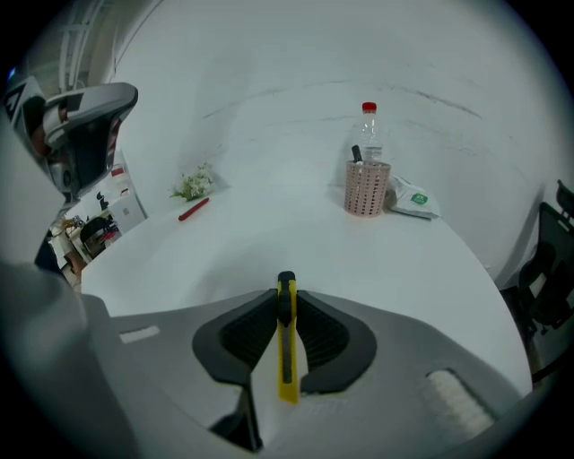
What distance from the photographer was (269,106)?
335 mm

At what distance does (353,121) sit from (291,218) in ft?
1.078

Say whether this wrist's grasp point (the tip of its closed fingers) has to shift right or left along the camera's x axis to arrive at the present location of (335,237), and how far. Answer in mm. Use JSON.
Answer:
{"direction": "right", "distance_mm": 83}

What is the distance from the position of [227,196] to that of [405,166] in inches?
22.56

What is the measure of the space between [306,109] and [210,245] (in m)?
0.427

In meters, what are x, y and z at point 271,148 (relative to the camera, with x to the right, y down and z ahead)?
(-0.054, -0.259, 0.408)

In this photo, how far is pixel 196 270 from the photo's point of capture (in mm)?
171

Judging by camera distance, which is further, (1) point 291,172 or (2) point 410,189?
(1) point 291,172

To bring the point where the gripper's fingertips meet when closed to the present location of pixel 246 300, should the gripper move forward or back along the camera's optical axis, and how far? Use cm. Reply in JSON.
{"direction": "back", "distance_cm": 2.2}

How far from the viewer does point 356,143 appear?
0.328m

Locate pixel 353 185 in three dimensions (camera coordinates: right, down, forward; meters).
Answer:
(0.123, -0.078, 0.232)

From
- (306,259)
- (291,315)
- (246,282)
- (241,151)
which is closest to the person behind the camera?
(291,315)

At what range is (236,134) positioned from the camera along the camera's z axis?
410 mm

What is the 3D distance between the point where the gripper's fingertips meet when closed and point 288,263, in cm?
6.6

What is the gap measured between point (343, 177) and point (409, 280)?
1.133 feet

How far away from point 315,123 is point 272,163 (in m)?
0.188

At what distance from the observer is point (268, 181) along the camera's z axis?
476mm

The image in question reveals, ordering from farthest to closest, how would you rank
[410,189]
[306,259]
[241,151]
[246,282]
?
1. [241,151]
2. [410,189]
3. [306,259]
4. [246,282]

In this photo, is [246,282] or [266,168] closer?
[246,282]

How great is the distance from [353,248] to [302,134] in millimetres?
360

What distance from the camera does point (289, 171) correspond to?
43.4cm

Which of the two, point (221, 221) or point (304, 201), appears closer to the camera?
point (221, 221)

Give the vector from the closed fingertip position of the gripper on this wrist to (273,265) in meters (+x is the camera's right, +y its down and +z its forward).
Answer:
(-0.012, -0.003, 0.064)

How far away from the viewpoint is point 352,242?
0.192 meters

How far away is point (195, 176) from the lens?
0.450 m

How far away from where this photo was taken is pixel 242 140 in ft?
1.368

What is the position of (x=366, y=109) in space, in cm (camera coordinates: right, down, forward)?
(17.2, -25.6, 21.6)
